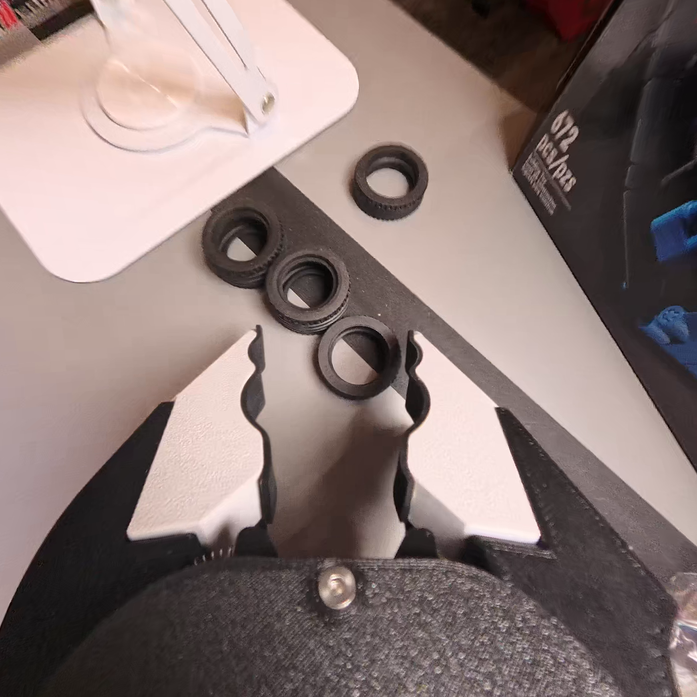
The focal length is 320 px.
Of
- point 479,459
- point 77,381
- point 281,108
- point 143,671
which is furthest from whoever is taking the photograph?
point 281,108

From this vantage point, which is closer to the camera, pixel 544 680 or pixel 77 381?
pixel 544 680

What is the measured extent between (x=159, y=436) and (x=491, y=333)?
166 mm

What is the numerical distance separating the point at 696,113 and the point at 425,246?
0.11m

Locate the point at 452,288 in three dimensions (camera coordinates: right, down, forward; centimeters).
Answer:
(5.9, -3.4, 18.8)

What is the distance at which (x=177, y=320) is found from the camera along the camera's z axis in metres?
0.18

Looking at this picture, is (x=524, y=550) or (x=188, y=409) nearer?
(x=524, y=550)

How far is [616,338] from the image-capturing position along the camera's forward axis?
0.18 meters

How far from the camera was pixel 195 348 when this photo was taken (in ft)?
0.57

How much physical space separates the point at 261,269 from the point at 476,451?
0.441 feet

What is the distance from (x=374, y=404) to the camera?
17.0 cm

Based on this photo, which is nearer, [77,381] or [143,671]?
[143,671]

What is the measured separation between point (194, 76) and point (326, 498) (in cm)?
26.2

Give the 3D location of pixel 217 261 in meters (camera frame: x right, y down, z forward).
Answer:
(-0.067, -0.044, 0.163)

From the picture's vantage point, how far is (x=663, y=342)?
0.517 ft

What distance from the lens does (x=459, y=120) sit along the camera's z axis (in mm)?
217

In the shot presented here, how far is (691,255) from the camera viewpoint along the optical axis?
0.13 metres

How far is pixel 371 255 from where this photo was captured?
0.629 feet

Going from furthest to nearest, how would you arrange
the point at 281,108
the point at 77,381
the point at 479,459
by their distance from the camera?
the point at 281,108
the point at 77,381
the point at 479,459

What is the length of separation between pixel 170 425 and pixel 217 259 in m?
0.11

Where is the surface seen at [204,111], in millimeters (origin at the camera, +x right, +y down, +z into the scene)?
(-89, -145, 201)

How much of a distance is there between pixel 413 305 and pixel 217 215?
11.6cm

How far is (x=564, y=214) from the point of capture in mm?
182
